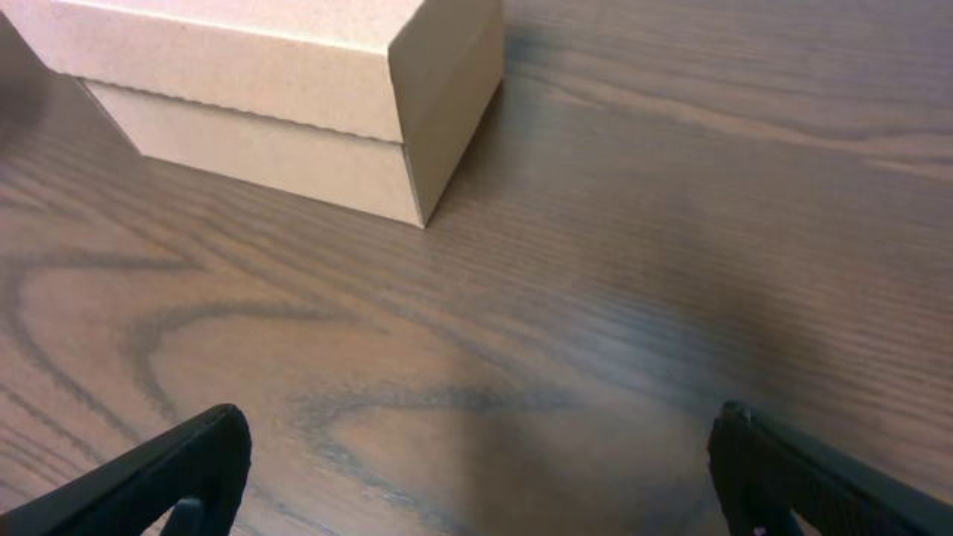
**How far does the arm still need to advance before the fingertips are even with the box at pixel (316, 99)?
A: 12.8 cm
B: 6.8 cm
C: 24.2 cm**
A: 12.8 cm

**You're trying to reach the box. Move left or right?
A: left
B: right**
A: left

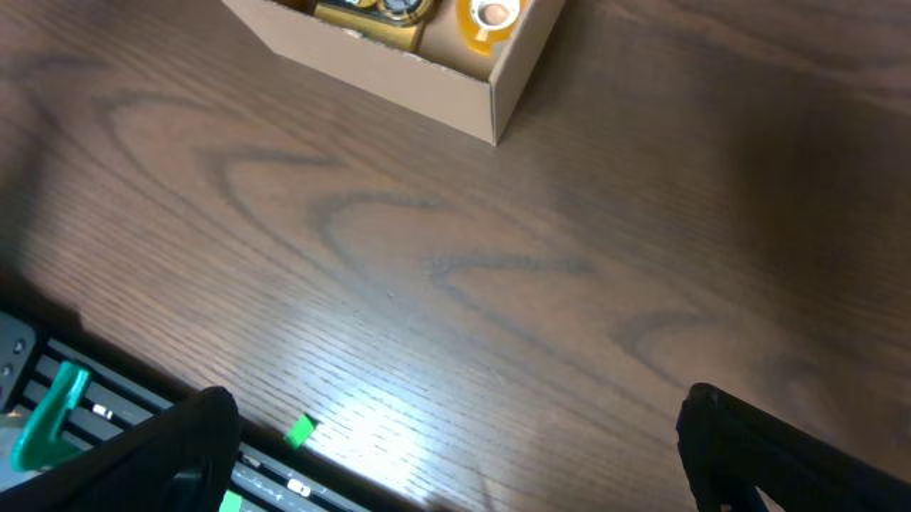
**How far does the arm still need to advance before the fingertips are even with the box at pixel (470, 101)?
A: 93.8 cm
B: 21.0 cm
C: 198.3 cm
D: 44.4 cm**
B: 21.0 cm

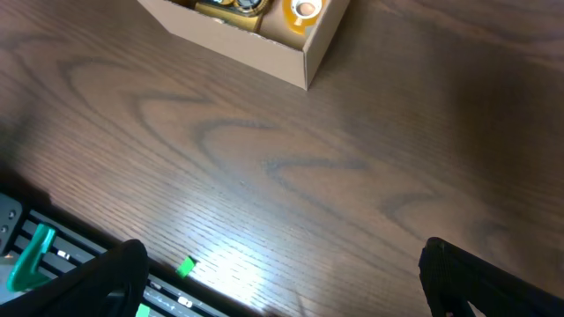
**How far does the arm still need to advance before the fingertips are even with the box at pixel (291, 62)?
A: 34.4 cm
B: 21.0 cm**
B: 21.0 cm

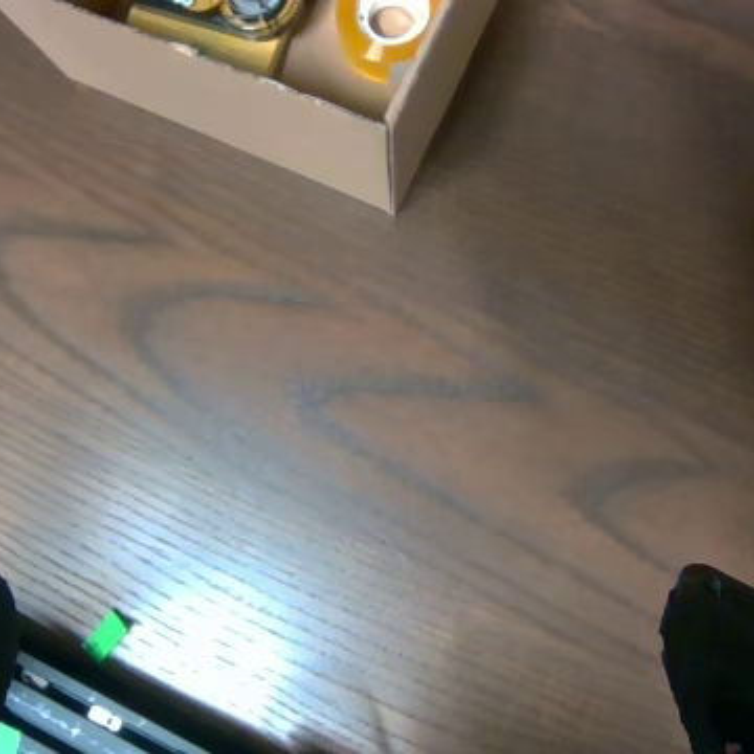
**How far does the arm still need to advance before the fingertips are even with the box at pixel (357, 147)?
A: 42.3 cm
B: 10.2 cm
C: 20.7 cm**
C: 20.7 cm

